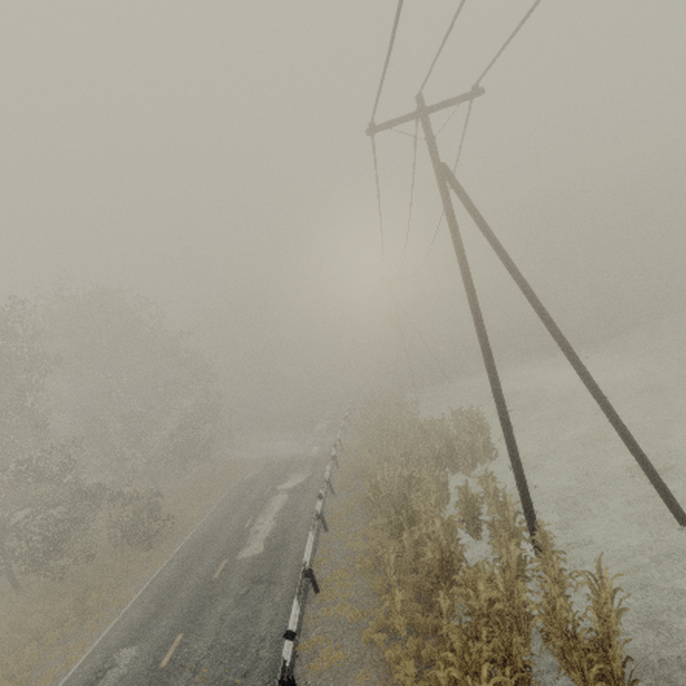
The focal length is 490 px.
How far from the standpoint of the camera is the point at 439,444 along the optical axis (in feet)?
78.3

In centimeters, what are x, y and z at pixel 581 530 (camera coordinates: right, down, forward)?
(711, 565, 1421)

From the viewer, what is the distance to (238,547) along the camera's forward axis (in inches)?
788

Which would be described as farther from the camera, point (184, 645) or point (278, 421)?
point (278, 421)

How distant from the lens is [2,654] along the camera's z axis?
1689 cm

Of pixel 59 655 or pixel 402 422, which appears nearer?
pixel 59 655

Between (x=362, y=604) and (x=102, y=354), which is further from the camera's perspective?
(x=102, y=354)

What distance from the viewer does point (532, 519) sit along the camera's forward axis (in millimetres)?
12902

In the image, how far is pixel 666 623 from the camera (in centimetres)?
947

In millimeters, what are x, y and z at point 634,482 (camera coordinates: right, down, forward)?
(9903, 4833, 16424)

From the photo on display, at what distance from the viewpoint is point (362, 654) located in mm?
10866

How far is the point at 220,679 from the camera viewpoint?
11.1 meters

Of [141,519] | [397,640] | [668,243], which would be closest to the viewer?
[397,640]

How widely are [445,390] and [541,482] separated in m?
31.2

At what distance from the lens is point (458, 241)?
13.0m

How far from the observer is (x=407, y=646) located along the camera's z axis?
10.3m

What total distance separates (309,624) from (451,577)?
4.70 meters

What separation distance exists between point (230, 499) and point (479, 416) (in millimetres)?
15687

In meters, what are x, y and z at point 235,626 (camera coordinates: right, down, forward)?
(-3.14, 8.29, 13.47)

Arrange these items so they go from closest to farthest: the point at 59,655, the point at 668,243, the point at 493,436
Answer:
1. the point at 59,655
2. the point at 493,436
3. the point at 668,243

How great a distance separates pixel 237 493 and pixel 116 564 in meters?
9.28

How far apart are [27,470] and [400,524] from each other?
1723cm
